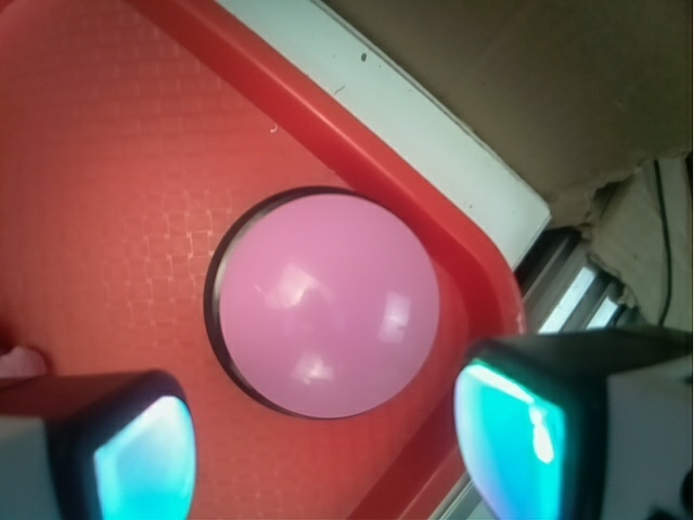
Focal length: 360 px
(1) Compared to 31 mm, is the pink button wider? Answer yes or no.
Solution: Yes
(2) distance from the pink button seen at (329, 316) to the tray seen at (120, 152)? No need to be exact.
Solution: 107 mm
